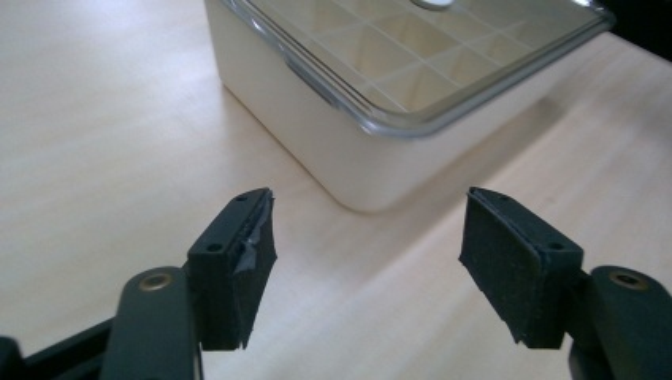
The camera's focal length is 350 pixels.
What is the distance between the camera and the surface at <26, 174>?
A) 8.1 inches B) 4.5 inches
A
Guess how far the surface at <409, 250> is from the lens.
A) 8.4 inches B) 4.3 inches
A
What depth does the camera see the surface at <154, 121> at?
A) 18.8 inches B) 9.7 inches C) 36.6 inches
B
How far does the surface at <492, 103> lie from the point of view of this shot?
A) 11.3 inches B) 7.8 inches
B
For this image, determine the depth of the surface at <290, 231>.
A) 8.2 inches B) 5.5 inches C) 3.7 inches D) 12.2 inches
A
Estimate the distance from the camera to the surface at <252, 287>.
A) 1.2 inches B) 5.3 inches C) 2.0 inches D) 3.2 inches
D
What's the distance from my viewpoint to the surface at <274, 179>?
A) 2.3 inches B) 18.0 inches C) 4.6 inches D) 9.1 inches
D
Straight-line distance, the surface at <274, 179> to the surface at <290, 231>?
A) 3.2 inches B) 6.2 inches C) 1.6 inches
C
